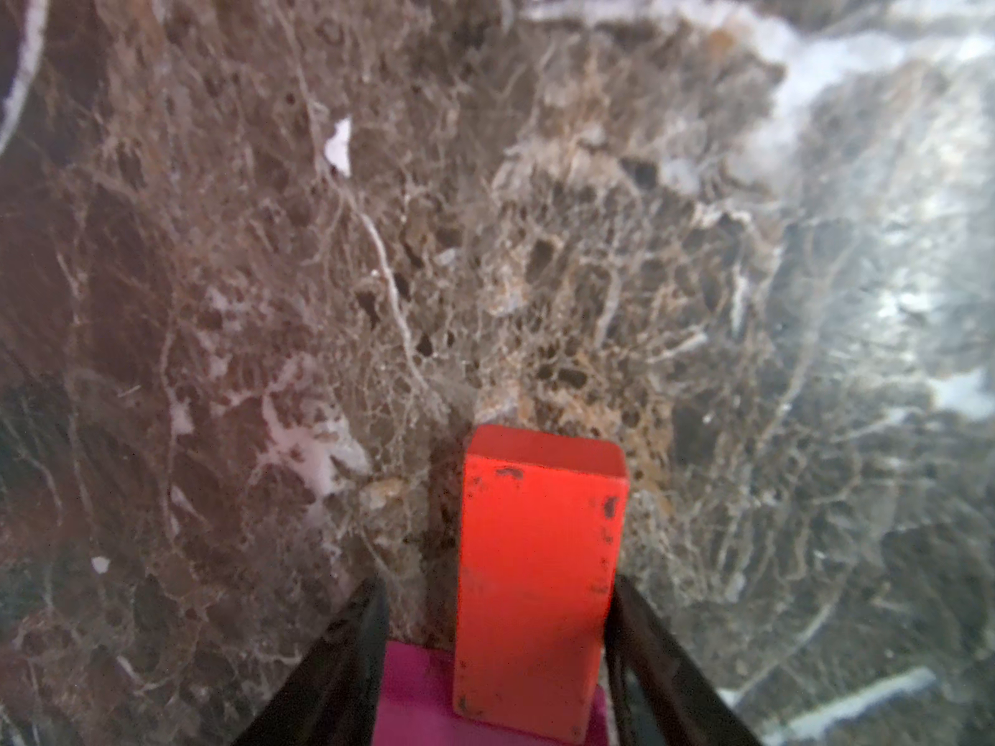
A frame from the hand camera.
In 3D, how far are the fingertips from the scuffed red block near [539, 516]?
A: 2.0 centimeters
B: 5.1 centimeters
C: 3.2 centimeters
C
